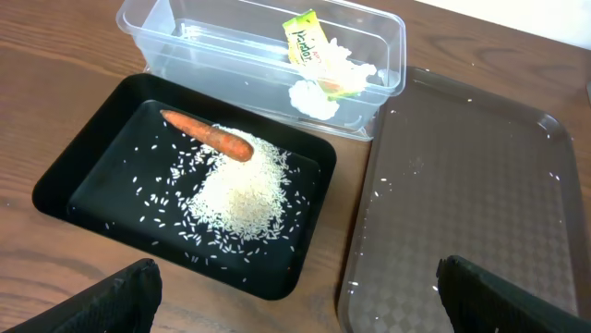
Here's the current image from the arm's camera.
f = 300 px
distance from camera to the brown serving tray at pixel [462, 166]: 41.8 cm.
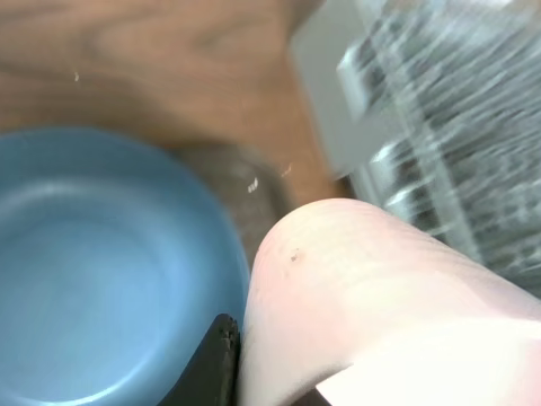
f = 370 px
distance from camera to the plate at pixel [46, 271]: 22.1 cm.
